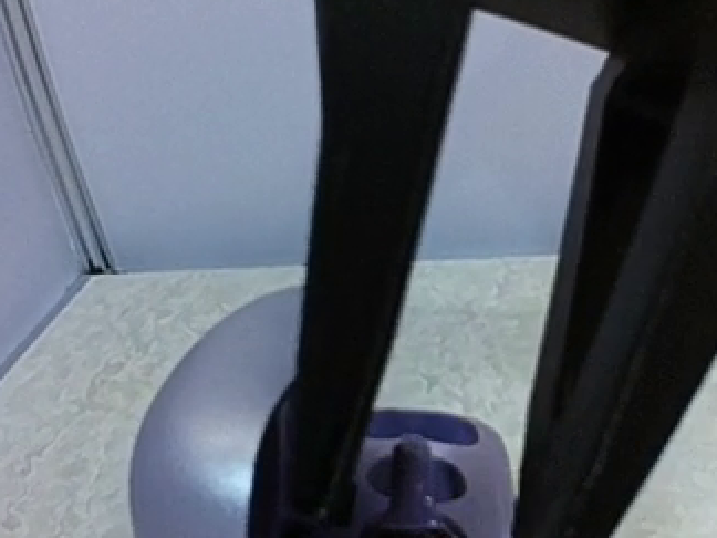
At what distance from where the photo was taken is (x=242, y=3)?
2.443ft

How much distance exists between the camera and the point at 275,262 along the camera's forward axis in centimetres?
90.0

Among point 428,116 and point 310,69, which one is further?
point 310,69

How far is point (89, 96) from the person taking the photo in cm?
84.6

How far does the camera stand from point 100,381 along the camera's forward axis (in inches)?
27.12

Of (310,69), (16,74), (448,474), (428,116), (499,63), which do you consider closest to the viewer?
(428,116)

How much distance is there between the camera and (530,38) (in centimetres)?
69.6

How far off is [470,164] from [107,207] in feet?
1.513

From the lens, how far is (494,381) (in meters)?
0.588

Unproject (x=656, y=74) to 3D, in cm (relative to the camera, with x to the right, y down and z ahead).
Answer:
(3.8, -2.5, 9.0)

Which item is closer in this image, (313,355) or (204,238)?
(313,355)

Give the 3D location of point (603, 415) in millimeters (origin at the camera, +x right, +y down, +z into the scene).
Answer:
(20, 12, 59)

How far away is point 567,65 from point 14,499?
2.099ft

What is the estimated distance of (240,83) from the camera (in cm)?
79.2

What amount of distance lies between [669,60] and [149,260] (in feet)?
3.007

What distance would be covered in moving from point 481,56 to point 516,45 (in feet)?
0.122

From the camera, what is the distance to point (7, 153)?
0.808 m

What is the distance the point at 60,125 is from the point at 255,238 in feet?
0.929

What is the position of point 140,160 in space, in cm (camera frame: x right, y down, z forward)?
(-26.2, -13.0, 87.5)

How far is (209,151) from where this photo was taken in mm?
846

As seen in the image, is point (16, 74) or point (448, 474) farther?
point (16, 74)

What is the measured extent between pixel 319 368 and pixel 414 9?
29 millimetres

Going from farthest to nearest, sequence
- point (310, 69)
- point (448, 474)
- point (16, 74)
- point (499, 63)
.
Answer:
point (16, 74) → point (310, 69) → point (499, 63) → point (448, 474)
